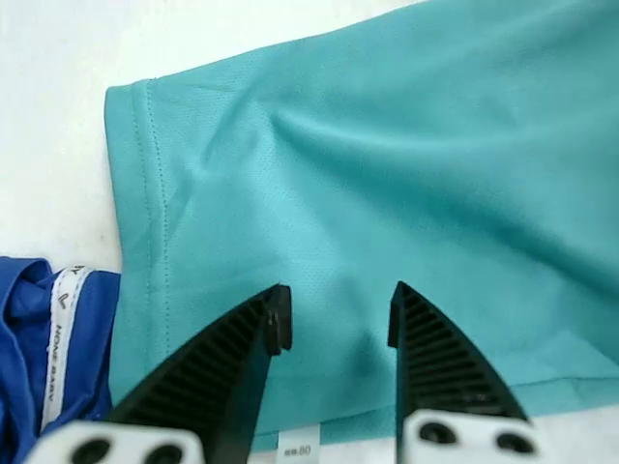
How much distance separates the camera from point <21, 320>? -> 174 mm
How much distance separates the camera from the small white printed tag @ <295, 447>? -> 146 mm
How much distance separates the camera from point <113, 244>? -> 188 mm
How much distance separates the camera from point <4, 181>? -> 210 mm
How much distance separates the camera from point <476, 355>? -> 93 mm
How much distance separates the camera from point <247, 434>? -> 98 mm
